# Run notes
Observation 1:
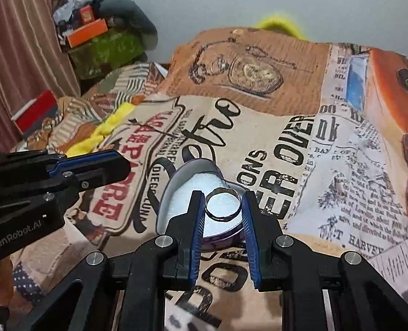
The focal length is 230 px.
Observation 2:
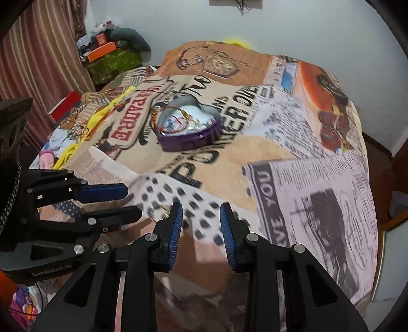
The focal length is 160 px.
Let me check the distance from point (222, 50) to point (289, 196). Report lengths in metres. 0.648 meters
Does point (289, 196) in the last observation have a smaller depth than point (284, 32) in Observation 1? yep
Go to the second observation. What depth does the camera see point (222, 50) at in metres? 0.527 meters
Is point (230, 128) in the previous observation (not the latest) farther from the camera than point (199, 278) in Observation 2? yep
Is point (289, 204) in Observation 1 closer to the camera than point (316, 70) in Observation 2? yep
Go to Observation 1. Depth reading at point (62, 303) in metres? 0.050 meters
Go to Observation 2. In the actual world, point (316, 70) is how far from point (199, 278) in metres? 0.751 meters
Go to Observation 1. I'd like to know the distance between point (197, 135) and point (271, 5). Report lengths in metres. 1.121 meters
